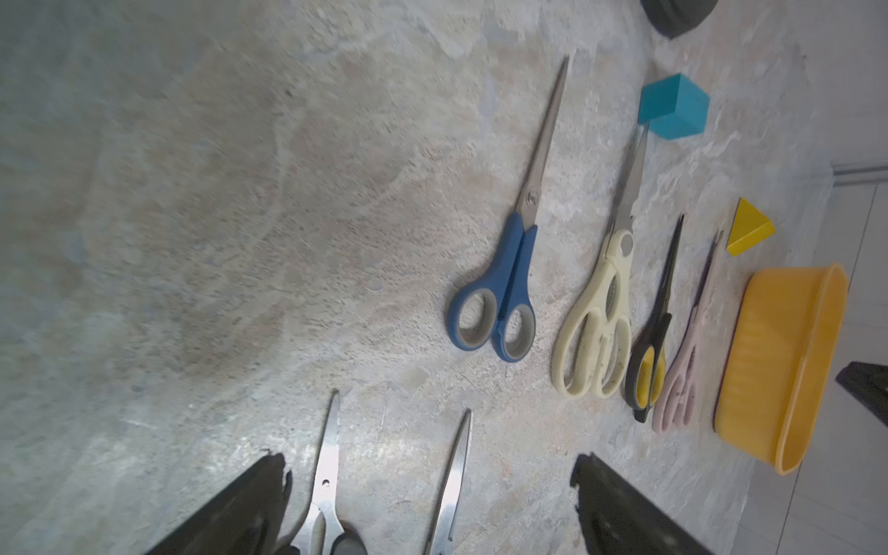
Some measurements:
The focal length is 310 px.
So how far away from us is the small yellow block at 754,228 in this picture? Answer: 343 mm
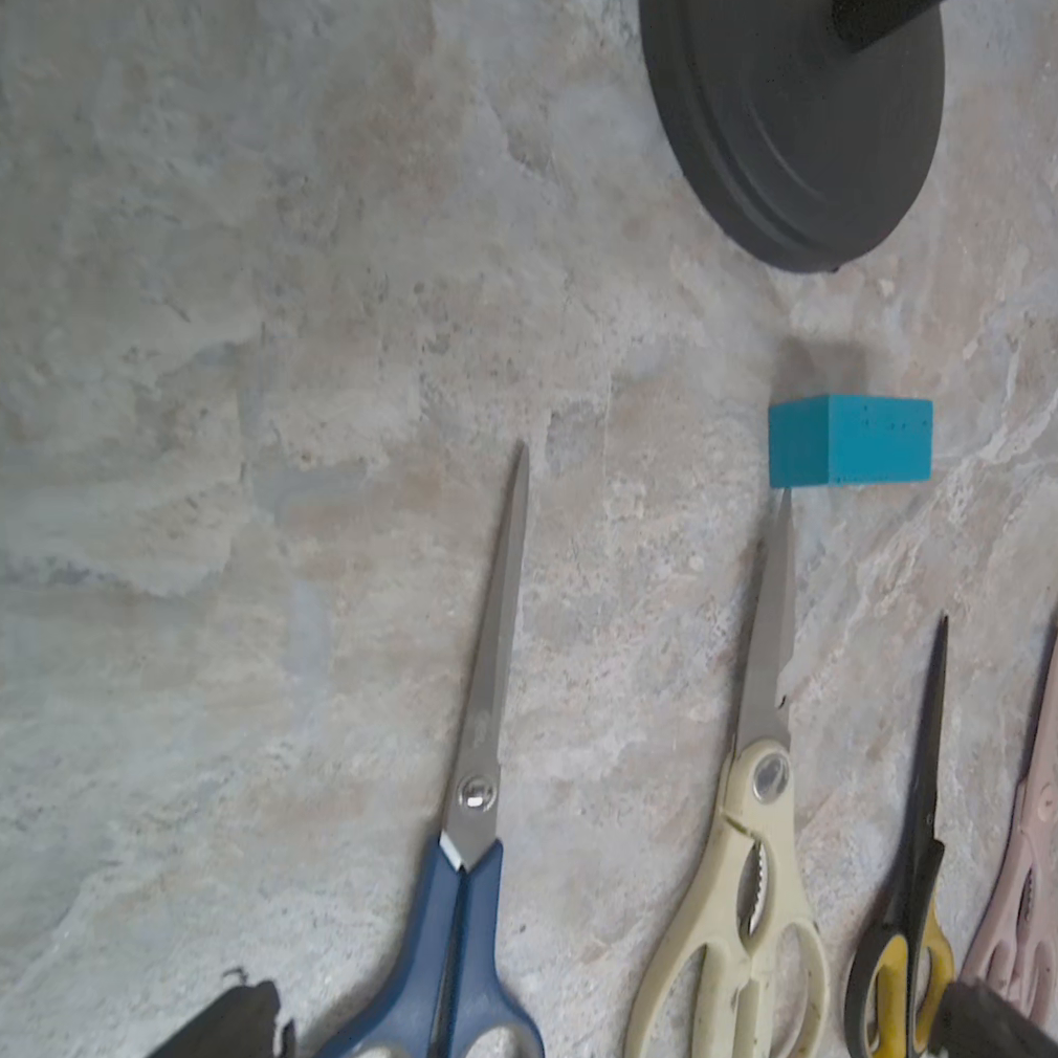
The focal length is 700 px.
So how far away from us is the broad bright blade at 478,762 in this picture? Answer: 177 mm
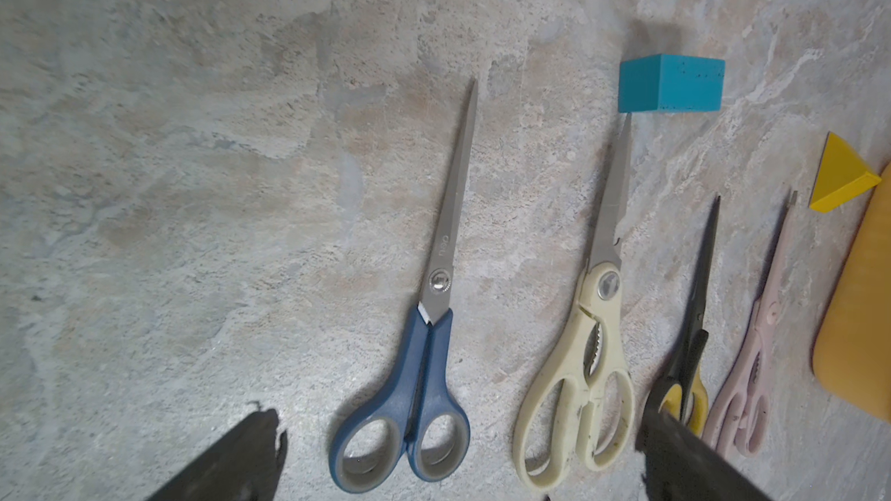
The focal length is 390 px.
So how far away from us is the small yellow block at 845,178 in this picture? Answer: 299 mm
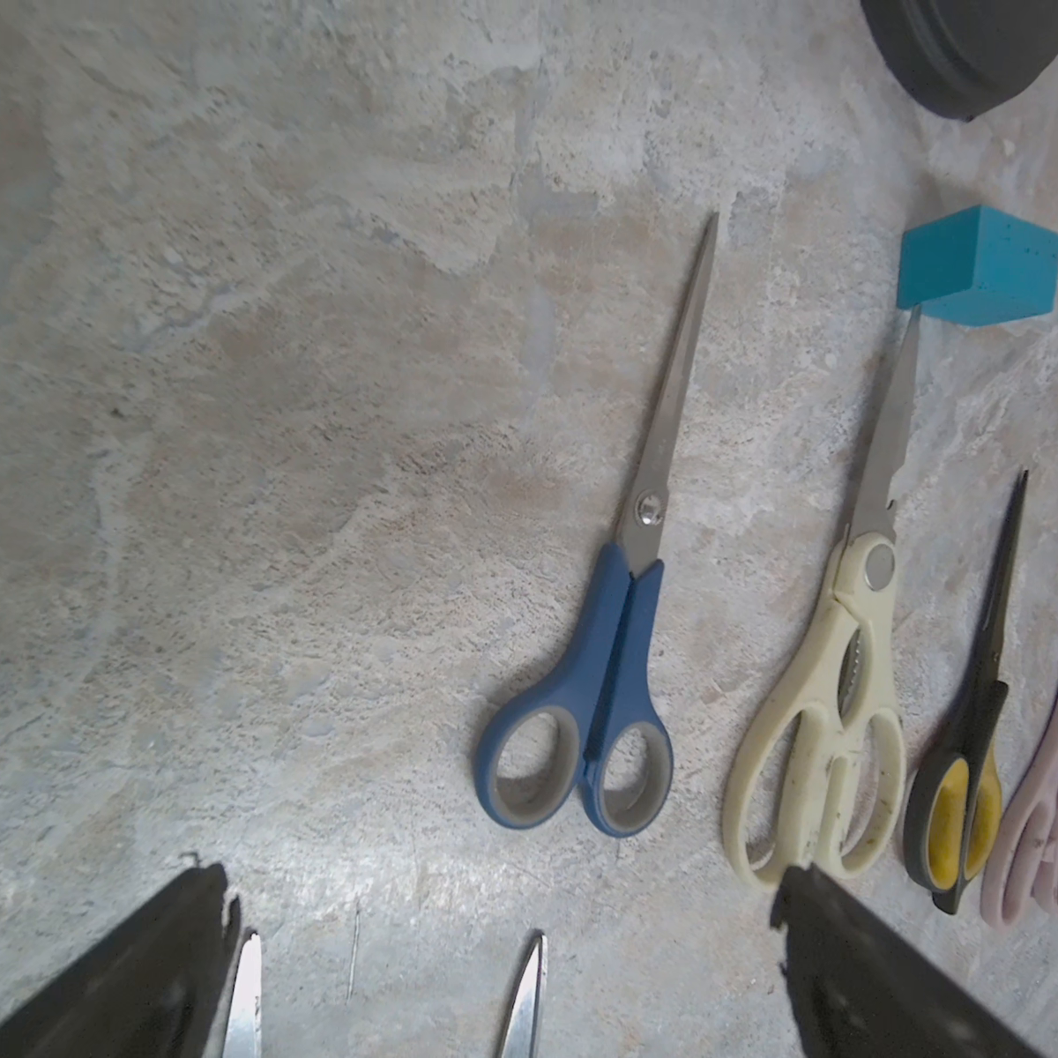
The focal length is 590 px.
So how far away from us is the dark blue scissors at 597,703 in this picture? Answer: 172 mm
